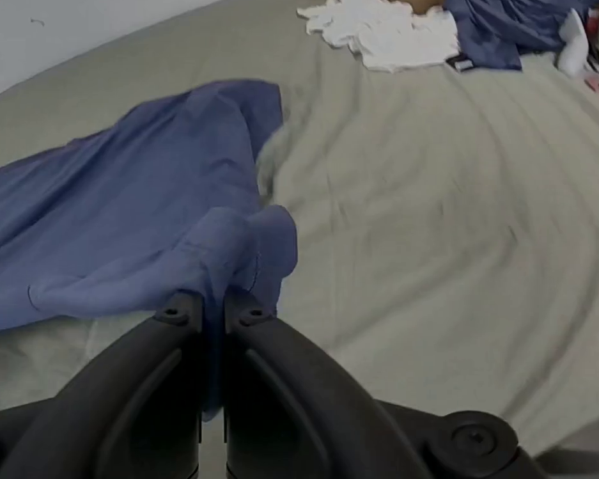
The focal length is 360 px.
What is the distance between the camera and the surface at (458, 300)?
28.6 cm
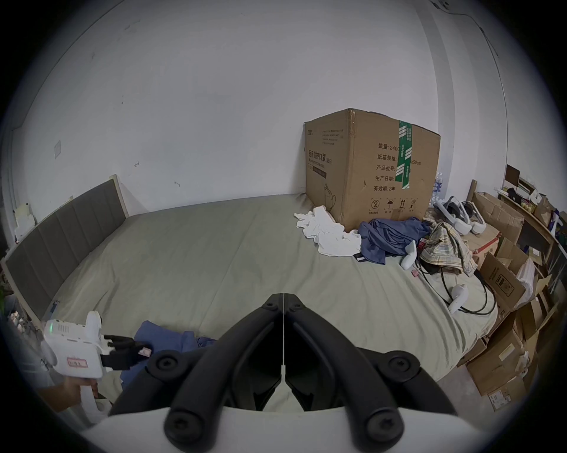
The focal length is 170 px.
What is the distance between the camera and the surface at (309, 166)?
101.4 cm
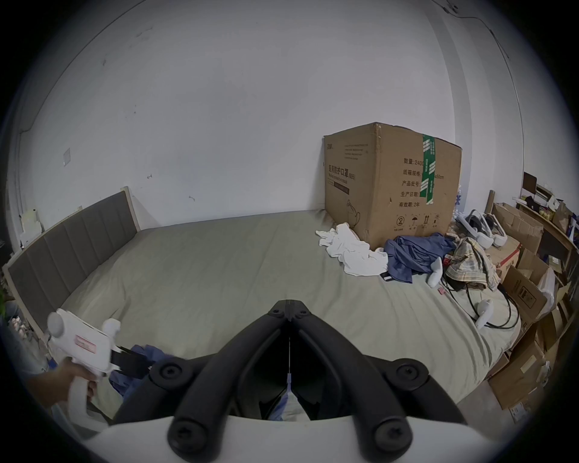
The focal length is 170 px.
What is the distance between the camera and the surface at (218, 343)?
33.1 cm
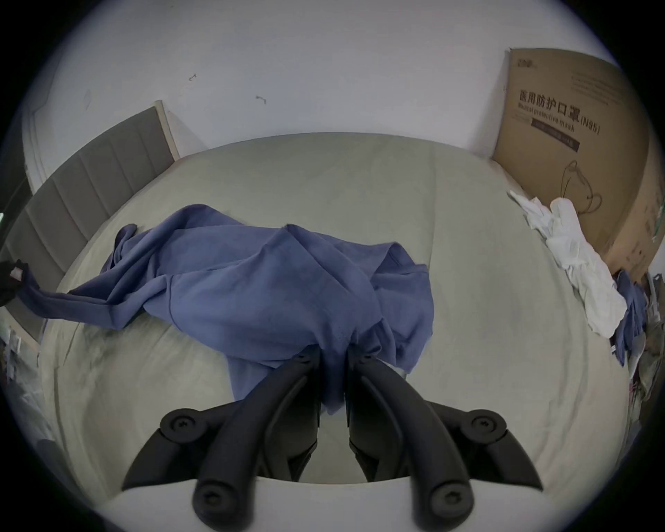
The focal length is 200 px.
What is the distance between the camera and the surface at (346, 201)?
27.5 cm
